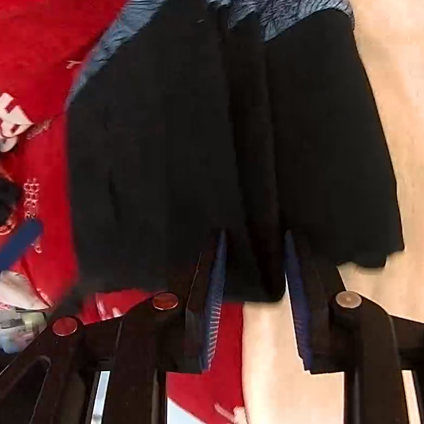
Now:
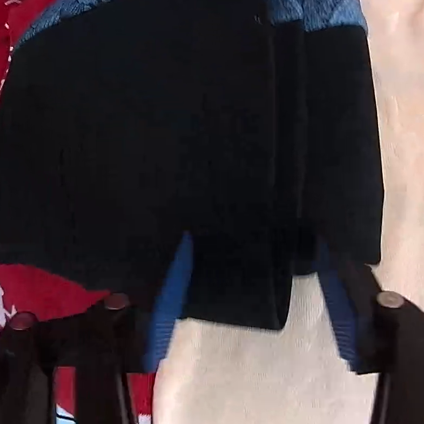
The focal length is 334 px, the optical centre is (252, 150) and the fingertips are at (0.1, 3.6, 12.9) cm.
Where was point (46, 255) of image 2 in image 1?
[125, 278]
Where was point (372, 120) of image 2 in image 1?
[364, 102]
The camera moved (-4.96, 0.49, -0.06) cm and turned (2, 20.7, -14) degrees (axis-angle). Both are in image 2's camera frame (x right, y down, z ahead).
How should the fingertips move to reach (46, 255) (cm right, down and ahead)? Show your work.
In image 1: (125, 278)
Lens distortion: too large to triangulate
Depth: about 16.0 cm
Right of the camera: about -12.0 cm
Down from the camera: about 6.1 cm
Offset = (right, down, depth) - fingertips = (-12.0, 6.1, 16.0) - (0.1, 3.6, 12.9) = (-12.1, 2.5, 3.1) cm
Is that point where the fingertips would close? no
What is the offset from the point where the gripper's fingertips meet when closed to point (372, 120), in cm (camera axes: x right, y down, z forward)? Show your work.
In image 1: (364, 102)
Lens distortion: small
Corrected for the turn = (364, 102) rotated by (-2, -20.7, 14) degrees = (247, 129)
Parallax in x = 247 - 372 = -125 px
Pixels from centre = 247 - 252 = -5 px
Depth = (focal length * move right - pixels from centre * move ahead) / parallax = (334 * (-4.96) - (-5) * (-0.06)) / (-125) = (-1656.64 - 0.3) / (-125) = -1656.94 / (-125) = 13.3 cm
Right of the camera: about 5.0 cm
Down from the camera: about -1.3 cm
Offset = (right, down, depth) - fingertips = (5.0, -1.3, 13.3) - (0.1, 3.6, 12.9) = (4.9, -4.9, 0.4) cm
Is that point where the fingertips would close? no
